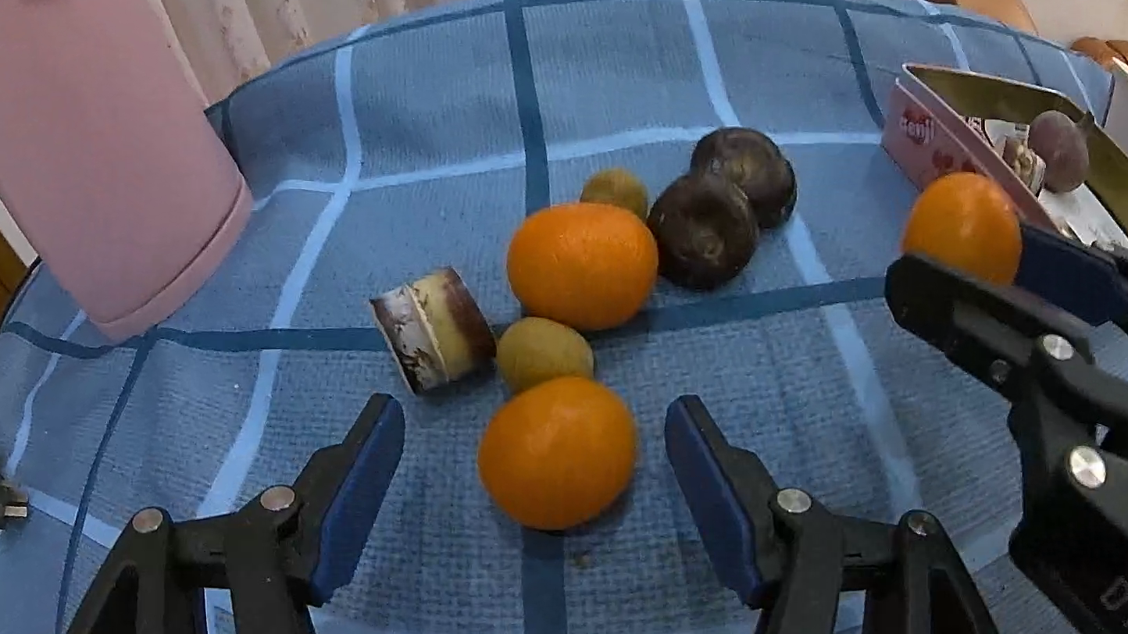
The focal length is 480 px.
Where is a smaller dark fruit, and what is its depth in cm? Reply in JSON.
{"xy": [702, 221], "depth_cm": 15.2}
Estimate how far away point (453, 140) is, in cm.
24.5
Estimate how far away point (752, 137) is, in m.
0.17
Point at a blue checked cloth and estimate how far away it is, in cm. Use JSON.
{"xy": [394, 154], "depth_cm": 25.3}
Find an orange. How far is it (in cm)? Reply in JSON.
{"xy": [558, 447], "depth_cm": 10.3}
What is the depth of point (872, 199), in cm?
17.9
